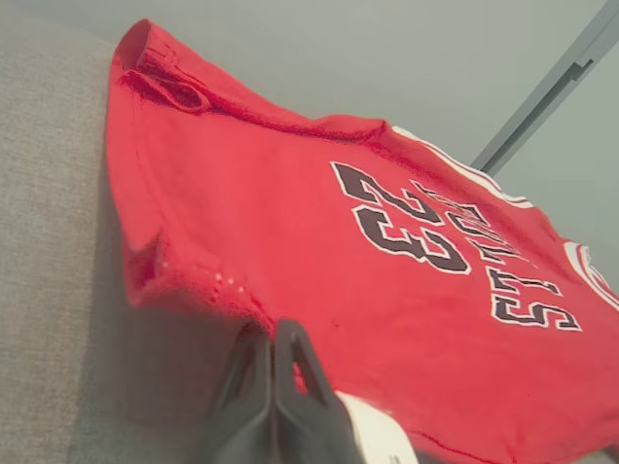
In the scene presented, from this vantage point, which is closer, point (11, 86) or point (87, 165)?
point (87, 165)

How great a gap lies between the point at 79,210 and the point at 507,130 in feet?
2.638

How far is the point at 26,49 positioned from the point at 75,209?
0.135 meters

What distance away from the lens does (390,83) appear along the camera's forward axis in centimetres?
75.2

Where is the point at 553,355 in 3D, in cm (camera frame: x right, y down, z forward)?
(13.6, 6.9, 26.5)

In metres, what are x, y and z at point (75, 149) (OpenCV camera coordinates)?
(-0.103, -0.036, 0.213)

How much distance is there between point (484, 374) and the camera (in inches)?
8.79

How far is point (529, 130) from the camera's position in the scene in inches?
33.81

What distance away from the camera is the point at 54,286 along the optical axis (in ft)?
0.505

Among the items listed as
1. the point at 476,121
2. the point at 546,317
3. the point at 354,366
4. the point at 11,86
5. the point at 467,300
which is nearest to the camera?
the point at 354,366

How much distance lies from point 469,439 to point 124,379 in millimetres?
136

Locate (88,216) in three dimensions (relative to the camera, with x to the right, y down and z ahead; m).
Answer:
(-0.086, -0.006, 0.185)

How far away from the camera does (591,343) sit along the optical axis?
11.75 inches

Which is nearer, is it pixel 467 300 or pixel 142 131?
pixel 142 131

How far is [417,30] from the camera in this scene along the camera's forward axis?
2.330 ft

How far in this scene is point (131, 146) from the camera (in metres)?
0.217

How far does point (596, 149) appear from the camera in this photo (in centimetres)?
90.5

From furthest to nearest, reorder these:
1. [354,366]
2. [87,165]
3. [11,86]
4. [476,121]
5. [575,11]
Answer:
[476,121] → [575,11] → [11,86] → [87,165] → [354,366]

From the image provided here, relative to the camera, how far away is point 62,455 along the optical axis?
0.117m

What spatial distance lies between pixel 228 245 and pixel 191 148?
7.6 centimetres

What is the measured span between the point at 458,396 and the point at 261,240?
110 mm

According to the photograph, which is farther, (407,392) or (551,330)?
(551,330)

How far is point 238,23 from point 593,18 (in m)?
0.510
